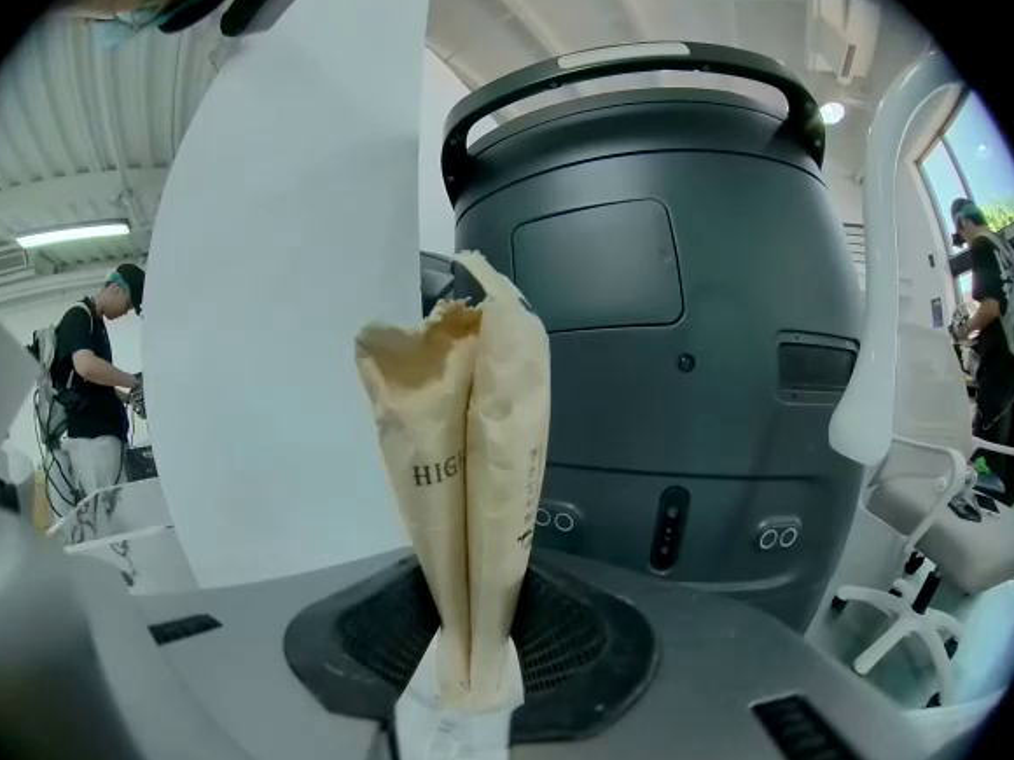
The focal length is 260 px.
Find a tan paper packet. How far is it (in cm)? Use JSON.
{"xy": [509, 402], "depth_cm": 6.0}
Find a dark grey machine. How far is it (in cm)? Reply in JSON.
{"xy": [665, 226], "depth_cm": 17.5}
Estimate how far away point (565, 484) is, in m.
0.26
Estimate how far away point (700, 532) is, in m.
0.19
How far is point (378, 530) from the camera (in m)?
0.25
